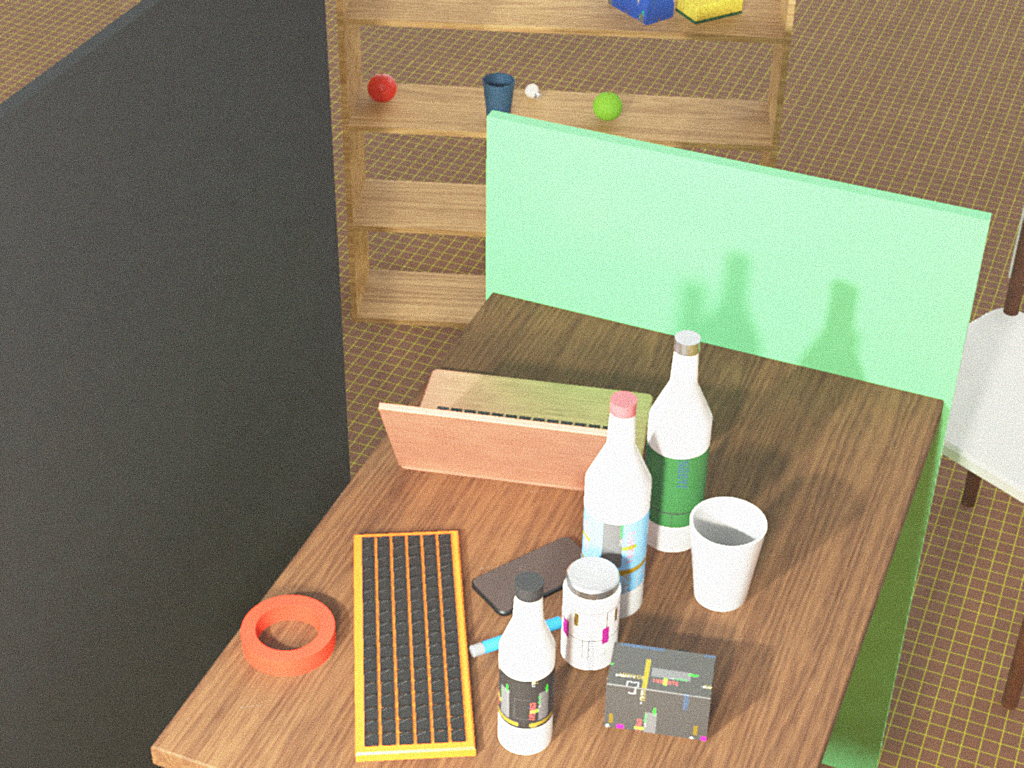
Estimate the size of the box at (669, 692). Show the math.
Actual span ≈ 11.4 cm
Opposite edges: (606, 683), (710, 698)
Span in the image = √((710 - 606)² + (698 - 683)²) = 105 px
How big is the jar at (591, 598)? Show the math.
Actual span ≈ 13.4 cm
Opposite edges: (588, 669), (593, 557)
Span in the image = √((593 - 588)² + (669 - 557)²) = 112 px
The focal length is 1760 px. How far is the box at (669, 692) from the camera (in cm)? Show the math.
Depth = focal length × actual span / span in the image = 1760 × 11.4 / 105 = 191.1 cm
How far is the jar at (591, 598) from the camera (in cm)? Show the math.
Depth = focal length × actual span / span in the image = 1760 × 13.4 / 112 = 210.6 cm
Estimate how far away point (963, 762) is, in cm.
296.1
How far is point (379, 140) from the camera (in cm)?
463.8
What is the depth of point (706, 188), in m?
2.414
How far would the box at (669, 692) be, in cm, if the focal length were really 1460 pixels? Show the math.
Depth = focal length × actual span / span in the image = 1460 × 11.4 / 105 = 158.5 cm
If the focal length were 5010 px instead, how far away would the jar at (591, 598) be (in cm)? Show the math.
Depth = focal length × actual span / span in the image = 5010 × 13.4 / 112 = 599.4 cm
